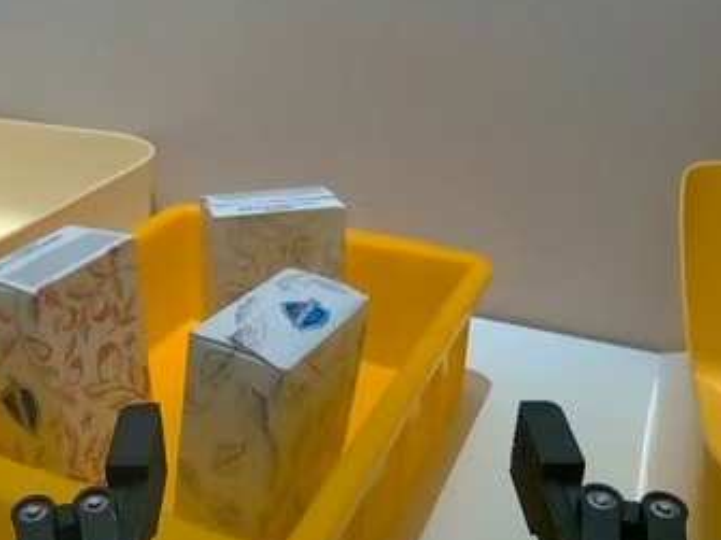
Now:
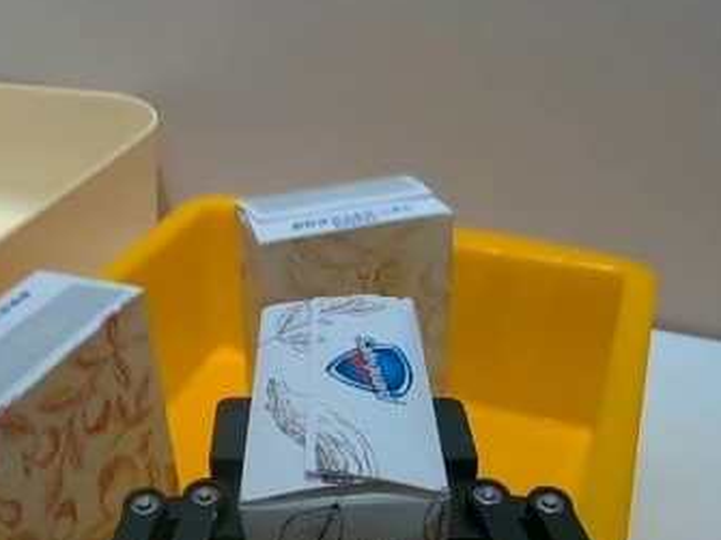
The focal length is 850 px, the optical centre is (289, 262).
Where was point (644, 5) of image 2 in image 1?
[507, 81]
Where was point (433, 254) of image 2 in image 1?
[332, 236]
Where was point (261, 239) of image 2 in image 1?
[215, 215]
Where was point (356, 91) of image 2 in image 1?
[305, 137]
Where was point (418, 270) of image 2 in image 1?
[322, 245]
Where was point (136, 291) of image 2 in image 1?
[130, 237]
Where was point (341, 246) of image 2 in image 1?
[268, 224]
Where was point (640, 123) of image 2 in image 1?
[507, 167]
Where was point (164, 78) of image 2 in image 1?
[162, 123]
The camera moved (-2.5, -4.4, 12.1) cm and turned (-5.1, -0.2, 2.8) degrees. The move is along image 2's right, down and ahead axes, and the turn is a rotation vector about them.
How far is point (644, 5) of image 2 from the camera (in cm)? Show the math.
Same point in image 1: (507, 81)
Lens distortion: small
With the camera's turn undone = (507, 81) rotated by (5.1, 0.2, -2.8) degrees = (504, -11)
Parallax in x = 504 - 644 = -140 px
Pixels from centre = 504 - 289 = 215 px
Depth = (focal length * move right - pixels from centre * move ahead) / parallax = (850 * (-2.5) - 215 * 12.1) / (-140) = (-2125 - 2601.5) / (-140) = -4726.5 / (-140) = 33.8 cm
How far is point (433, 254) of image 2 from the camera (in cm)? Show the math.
Same point in image 1: (332, 236)
Lens distortion: small
With the camera's turn undone = (332, 236) rotated by (5.1, 0.2, -2.8) degrees = (332, 158)
Parallax in x = 332 - 433 = -101 px
Pixels from centre = 332 - 289 = 43 px
Depth = (focal length * move right - pixels from centre * move ahead) / parallax = (850 * (-2.5) - 43 * 12.1) / (-101) = (-2125 - 520.3) / (-101) = -2645.3 / (-101) = 26.2 cm
